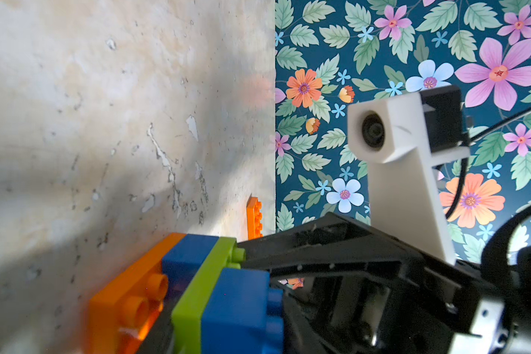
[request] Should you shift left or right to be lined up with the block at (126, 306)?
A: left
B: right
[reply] A
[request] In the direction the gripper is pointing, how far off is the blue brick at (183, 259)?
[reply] 1.9 centimetres
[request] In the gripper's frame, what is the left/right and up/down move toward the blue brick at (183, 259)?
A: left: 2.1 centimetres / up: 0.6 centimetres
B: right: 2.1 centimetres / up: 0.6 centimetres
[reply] A
